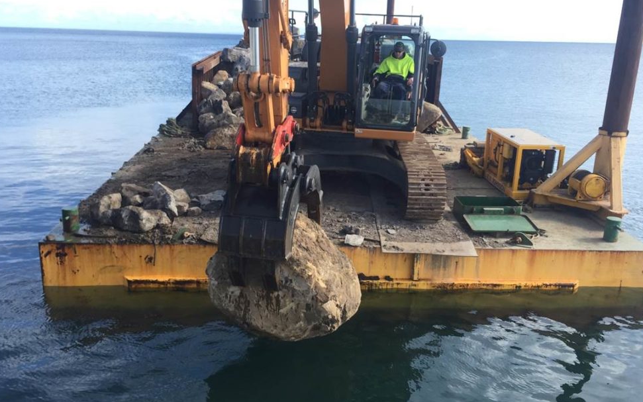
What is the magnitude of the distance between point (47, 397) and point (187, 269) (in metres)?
2.84

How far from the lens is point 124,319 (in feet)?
27.2

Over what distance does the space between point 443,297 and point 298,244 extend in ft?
12.8

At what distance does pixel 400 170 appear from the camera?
1064 centimetres

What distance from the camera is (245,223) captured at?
18.1ft

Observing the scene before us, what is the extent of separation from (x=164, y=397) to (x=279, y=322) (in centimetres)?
182

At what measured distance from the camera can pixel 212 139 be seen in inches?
587

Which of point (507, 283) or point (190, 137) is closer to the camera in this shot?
point (507, 283)

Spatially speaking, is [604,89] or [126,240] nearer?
[126,240]

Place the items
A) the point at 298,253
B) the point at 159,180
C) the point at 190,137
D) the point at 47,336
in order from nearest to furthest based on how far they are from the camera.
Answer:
the point at 298,253 → the point at 47,336 → the point at 159,180 → the point at 190,137

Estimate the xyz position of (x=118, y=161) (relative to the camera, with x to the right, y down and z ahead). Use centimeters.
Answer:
(-714, -140, 1969)

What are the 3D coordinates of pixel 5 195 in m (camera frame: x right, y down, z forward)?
(-8.52, -0.16, 15.07)

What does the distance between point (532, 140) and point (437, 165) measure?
8.76ft

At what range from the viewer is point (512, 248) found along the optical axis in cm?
898

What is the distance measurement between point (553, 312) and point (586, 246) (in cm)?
131

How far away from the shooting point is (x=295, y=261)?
5.96 metres

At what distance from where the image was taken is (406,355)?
768 centimetres

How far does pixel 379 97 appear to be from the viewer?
33.1 ft

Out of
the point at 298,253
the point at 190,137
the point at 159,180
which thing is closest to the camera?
the point at 298,253

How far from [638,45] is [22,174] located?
54.9 ft

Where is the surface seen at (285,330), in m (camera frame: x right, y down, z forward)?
(-0.40, 1.44, 6.18)

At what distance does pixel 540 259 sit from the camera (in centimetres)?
901

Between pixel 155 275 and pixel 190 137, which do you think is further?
pixel 190 137
